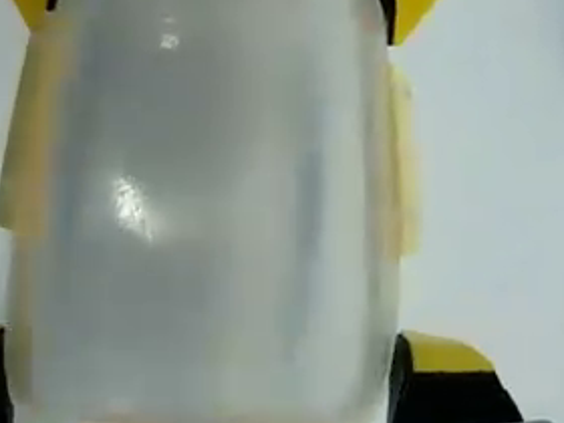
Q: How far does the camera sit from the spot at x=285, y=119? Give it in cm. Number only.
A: 14.9
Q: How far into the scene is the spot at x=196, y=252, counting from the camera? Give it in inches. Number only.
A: 5.4
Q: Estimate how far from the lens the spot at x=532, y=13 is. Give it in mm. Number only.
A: 296
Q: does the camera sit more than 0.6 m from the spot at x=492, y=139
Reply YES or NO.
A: NO
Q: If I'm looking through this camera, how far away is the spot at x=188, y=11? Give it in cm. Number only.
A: 13.7
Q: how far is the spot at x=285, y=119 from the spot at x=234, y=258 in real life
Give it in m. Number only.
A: 0.051
